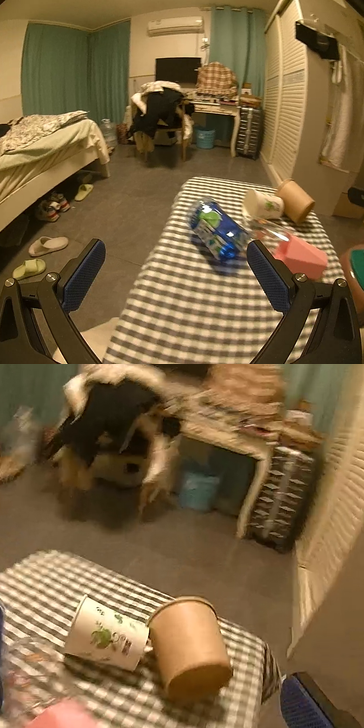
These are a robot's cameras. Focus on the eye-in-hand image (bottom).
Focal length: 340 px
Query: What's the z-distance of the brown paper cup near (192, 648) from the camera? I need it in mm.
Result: 332 millimetres.
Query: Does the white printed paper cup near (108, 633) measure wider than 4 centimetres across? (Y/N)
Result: Y.
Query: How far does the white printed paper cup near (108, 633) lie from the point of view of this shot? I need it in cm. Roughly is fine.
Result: 35 centimetres.
